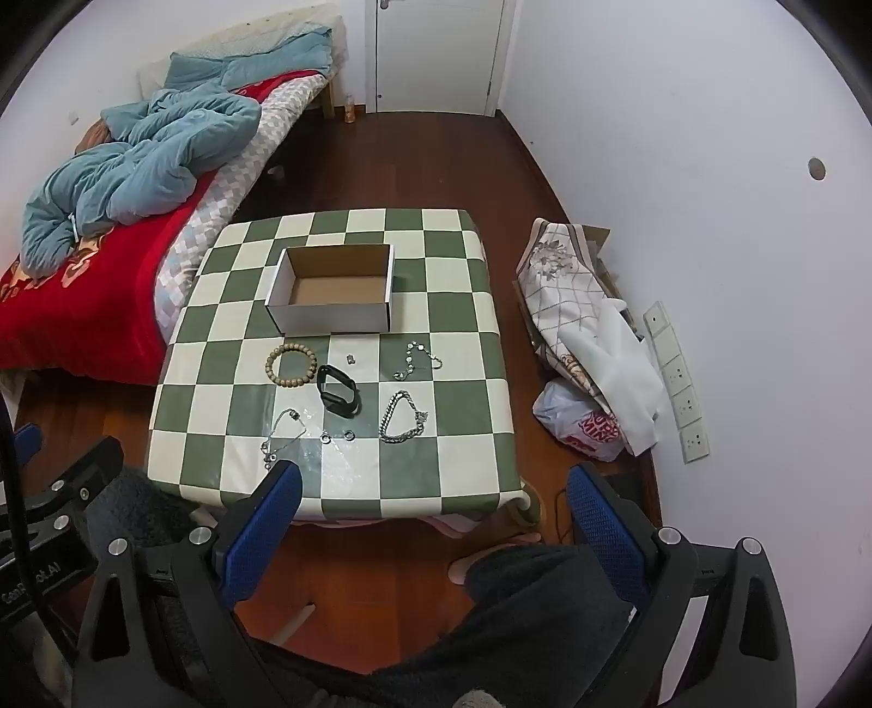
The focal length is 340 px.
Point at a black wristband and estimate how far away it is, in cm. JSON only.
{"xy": [346, 409], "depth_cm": 43.1}
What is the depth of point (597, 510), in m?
0.086
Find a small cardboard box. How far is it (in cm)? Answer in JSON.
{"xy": [325, 288], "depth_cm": 53.8}
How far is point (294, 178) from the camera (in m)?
1.437
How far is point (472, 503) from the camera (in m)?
0.406
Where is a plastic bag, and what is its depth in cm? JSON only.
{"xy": [570, 414], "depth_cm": 82.0}
